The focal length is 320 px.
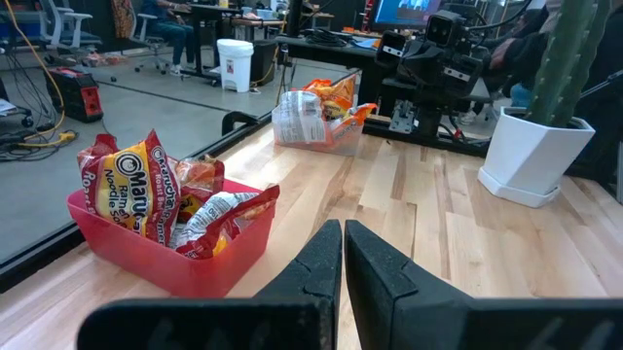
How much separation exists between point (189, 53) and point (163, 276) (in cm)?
522.8

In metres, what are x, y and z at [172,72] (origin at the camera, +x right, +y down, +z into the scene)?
(-2.198, -1.644, 4.870)

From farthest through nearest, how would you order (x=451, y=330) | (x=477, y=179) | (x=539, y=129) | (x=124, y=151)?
(x=477, y=179)
(x=539, y=129)
(x=124, y=151)
(x=451, y=330)

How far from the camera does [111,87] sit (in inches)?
154.35

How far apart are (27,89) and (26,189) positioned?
6.275ft

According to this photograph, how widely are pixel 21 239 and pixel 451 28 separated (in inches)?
80.01

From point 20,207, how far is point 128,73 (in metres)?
3.54

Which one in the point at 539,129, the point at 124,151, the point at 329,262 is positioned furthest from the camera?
the point at 539,129

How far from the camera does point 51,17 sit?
3.73 meters

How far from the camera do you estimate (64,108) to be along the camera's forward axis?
2.94 metres

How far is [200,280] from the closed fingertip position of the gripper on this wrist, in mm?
210

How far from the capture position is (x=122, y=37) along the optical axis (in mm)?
4843

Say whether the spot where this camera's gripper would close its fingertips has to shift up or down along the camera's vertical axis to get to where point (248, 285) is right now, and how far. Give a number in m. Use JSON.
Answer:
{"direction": "down", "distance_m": 0.093}

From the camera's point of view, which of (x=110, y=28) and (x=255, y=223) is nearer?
(x=255, y=223)

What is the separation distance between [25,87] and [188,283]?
13.730 feet

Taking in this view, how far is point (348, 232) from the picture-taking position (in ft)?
0.31

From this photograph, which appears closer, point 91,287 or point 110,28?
point 91,287

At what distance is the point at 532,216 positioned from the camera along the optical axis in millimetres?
504

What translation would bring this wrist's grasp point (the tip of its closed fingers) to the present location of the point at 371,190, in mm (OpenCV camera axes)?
(86, 1, 420)

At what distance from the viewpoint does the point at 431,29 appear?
0.55 meters

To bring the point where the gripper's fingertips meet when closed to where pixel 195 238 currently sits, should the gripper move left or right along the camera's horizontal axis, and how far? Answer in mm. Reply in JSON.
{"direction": "left", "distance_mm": 112}

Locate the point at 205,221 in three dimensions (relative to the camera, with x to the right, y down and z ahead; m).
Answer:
(-0.100, 0.040, 0.289)

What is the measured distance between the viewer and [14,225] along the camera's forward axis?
1.62 metres

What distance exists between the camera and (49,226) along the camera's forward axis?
5.414 ft

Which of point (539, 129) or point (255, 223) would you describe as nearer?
point (255, 223)

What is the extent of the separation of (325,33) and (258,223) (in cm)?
109.8

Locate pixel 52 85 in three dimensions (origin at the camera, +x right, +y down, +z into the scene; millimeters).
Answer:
(-2423, -861, 2882)
